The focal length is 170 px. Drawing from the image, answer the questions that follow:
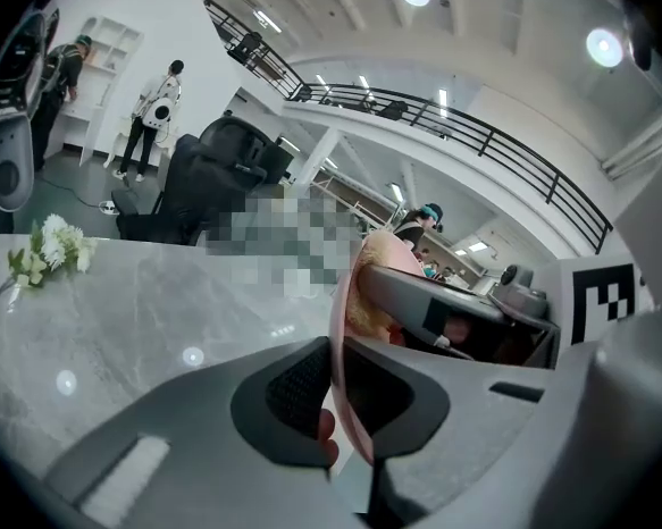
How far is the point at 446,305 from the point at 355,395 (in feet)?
0.242

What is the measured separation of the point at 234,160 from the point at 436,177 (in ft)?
9.628

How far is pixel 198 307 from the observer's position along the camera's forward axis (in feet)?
1.135

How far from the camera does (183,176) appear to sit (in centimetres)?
45.1

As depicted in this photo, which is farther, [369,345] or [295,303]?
[295,303]

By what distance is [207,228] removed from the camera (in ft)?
2.353

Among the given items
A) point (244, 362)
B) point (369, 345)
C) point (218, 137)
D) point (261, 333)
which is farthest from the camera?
point (218, 137)

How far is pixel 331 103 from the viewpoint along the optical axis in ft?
10.507

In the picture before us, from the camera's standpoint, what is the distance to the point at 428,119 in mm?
2187

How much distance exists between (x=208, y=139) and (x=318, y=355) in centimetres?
76.1

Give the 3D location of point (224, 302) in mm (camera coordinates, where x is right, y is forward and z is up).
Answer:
(-281, 408, -103)

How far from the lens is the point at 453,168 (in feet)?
6.396

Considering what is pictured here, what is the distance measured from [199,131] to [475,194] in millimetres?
4550

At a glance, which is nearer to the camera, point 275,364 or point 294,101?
point 275,364

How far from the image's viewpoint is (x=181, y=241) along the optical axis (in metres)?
0.678

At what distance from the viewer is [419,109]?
87.88 inches

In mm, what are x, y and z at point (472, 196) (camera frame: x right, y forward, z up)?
(2133, 2005, 994)

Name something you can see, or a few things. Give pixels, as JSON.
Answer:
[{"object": "sponge", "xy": [361, 318]}]
